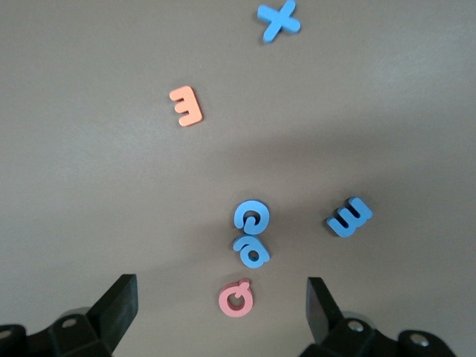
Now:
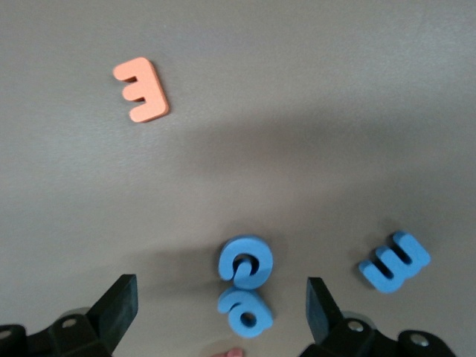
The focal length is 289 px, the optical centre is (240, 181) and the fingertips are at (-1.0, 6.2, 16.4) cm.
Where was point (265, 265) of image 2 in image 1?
[264, 219]
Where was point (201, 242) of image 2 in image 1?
[222, 204]
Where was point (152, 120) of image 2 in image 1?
[192, 125]
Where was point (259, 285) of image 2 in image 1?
[260, 232]
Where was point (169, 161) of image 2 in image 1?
[202, 151]
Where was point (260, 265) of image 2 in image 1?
[261, 219]
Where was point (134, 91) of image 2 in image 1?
[182, 107]
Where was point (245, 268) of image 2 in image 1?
[251, 221]
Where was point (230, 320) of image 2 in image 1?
[241, 256]
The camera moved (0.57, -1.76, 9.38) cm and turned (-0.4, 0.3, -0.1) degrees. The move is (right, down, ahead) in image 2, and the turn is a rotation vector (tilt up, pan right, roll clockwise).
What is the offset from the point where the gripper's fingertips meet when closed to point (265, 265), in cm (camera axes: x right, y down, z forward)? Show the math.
Match in image 1: (264, 219)
Lens distortion: small
Corrected for the turn = (264, 219) rotated by (0.4, -0.3, 0.1) degrees = (262, 217)
Disparity in y = 217 - 265 = -48 px
Pixels from centre = 217 - 181 = 36 px
Depth = (focal length * move down - pixels from centre * move ahead) / disparity = (289 * (-1.76) - 36 * 9.38) / (-48) = (-508.64 - 337.68) / (-48) = -846.32 / (-48) = 17.6 cm
Right of the camera = (x - centre x) * depth / focal length = (265 - 240) * 17.6 / 289 = 1.5 cm
Down from the camera = (y - centre y) * depth / focal length = (265 - 181) * 17.6 / 289 = 5.1 cm
From the fingertips = (right, down, depth) - fingertips = (1.5, 5.1, 17.6) - (-1.0, 6.2, 16.4) = (2.5, -1.1, 1.2) cm
Would the fingertips close on that exact spot? maybe
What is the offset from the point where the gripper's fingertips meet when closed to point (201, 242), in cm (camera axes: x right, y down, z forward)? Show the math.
Match in image 1: (222, 204)
Lens distortion: small
Corrected for the turn = (222, 204) rotated by (0.4, -0.3, 0.1) degrees = (220, 202)
Disparity in y = 202 - 242 = -40 px
Pixels from centre = 202 - 181 = 21 px
Depth = (focal length * move down - pixels from centre * move ahead) / disparity = (289 * (-1.76) - 21 * 9.38) / (-40) = (-508.64 - 196.98) / (-40) = -705.62 / (-40) = 17.6 cm
Right of the camera = (x - centre x) * depth / focal length = (201 - 240) * 17.6 / 289 = -2.4 cm
Down from the camera = (y - centre y) * depth / focal length = (242 - 181) * 17.6 / 289 = 3.7 cm
From the fingertips = (right, down, depth) - fingertips = (-2.4, 3.7, 17.6) - (-1.0, 6.2, 16.4) = (-1.4, -2.5, 1.2) cm
Would the fingertips close on that exact spot? no
